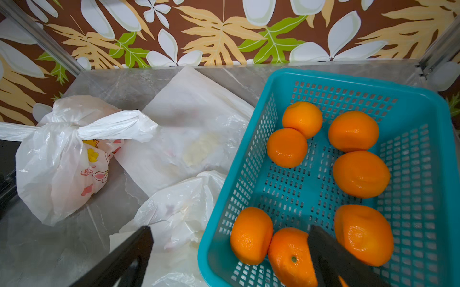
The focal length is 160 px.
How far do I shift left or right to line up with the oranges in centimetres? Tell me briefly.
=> Should be 21.0 cm right.
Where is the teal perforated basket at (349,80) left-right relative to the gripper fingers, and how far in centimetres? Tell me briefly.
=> Roughly 20.6 cm right.
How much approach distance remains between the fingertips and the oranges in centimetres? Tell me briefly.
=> Close to 15.0 cm.
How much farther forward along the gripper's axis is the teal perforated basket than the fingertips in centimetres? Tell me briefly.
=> 23.5 cm along the approach axis.
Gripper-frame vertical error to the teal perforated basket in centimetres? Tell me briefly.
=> I'd say 5.5 cm up.
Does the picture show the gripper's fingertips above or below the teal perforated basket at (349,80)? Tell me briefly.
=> In the picture, the gripper's fingertips are below the teal perforated basket at (349,80).
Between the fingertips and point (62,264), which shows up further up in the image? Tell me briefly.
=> In the image, the fingertips appear further up.
